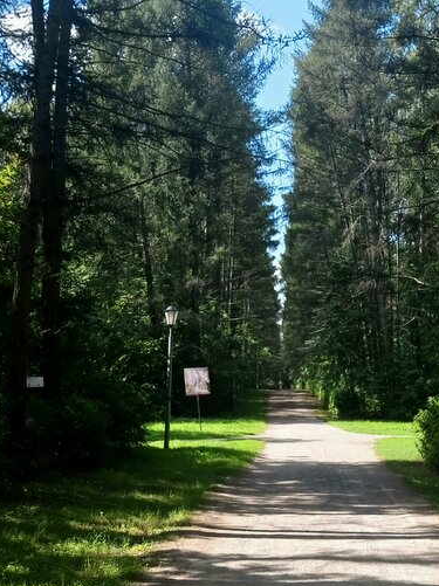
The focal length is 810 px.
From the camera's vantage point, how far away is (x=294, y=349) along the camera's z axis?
62.0 m

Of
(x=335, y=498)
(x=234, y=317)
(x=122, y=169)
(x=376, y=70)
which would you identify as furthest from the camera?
(x=234, y=317)

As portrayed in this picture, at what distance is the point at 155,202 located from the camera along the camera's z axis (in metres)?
32.5

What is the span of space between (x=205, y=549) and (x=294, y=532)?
1.34 metres

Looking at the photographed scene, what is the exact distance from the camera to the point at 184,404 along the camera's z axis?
3860 centimetres

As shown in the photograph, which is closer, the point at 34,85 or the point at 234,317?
the point at 34,85

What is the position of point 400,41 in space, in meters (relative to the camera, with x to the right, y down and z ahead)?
(3.20, -4.42, 14.19)

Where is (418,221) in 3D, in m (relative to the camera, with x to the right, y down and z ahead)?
(3.42, -1.22, 13.73)

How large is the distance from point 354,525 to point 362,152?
16624 millimetres

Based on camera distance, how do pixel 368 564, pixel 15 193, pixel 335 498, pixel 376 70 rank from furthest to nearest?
1. pixel 376 70
2. pixel 15 193
3. pixel 335 498
4. pixel 368 564

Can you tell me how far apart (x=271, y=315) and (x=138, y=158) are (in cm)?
5622

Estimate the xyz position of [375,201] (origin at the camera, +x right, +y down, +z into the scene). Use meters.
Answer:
(6.89, -4.03, 35.51)

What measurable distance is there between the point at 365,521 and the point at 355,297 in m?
5.25

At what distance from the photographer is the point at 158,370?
2979 cm

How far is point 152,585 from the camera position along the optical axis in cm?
719

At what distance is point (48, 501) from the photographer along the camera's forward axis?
1114 cm

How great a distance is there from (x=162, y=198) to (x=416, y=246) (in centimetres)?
1456

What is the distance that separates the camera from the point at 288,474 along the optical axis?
16.0 metres

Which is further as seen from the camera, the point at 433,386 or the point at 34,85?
the point at 433,386

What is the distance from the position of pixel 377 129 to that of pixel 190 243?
9.79 m

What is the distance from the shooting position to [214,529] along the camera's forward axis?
10014 mm

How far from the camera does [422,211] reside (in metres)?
14.6

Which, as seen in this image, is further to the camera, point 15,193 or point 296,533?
point 15,193
